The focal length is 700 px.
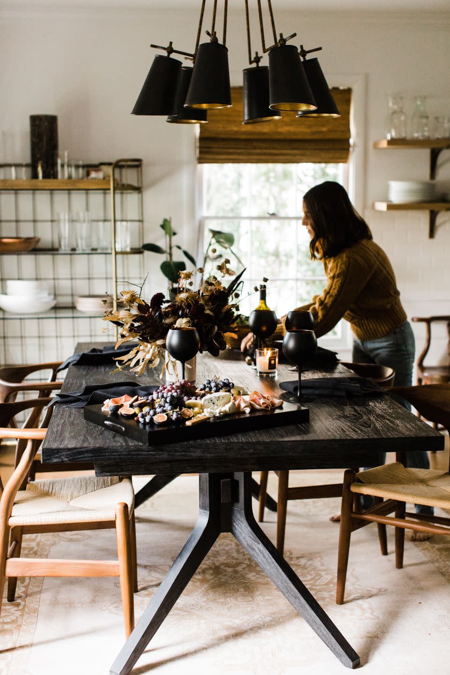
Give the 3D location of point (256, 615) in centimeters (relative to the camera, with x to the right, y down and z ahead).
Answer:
(11, 97, 243)

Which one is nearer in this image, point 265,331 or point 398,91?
point 265,331

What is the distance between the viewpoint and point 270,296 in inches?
198

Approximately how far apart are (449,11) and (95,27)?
92.9 inches

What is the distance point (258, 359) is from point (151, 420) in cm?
86

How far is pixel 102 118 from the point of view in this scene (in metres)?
4.66

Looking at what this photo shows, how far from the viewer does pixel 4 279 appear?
15.6 ft

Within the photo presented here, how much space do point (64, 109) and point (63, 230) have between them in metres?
0.84

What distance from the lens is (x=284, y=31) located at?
469 centimetres

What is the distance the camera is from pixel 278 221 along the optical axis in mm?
4977

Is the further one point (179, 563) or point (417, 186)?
point (417, 186)

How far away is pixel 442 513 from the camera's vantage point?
3279 mm

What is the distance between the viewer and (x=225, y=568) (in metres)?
2.77

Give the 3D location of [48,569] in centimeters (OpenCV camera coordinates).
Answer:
(-53, 69, 209)

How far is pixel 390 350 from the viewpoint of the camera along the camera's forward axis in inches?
128

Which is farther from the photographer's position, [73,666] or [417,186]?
[417,186]

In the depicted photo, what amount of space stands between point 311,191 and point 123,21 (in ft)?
7.47

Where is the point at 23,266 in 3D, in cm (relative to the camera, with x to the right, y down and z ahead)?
(-138, -49, 477)

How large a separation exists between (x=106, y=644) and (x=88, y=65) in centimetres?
369

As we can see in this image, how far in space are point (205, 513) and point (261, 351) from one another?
666 mm

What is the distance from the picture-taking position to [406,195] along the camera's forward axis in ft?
15.4

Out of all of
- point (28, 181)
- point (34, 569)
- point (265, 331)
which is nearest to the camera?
point (34, 569)

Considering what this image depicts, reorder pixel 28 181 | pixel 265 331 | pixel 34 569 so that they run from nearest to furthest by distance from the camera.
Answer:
pixel 34 569, pixel 265 331, pixel 28 181
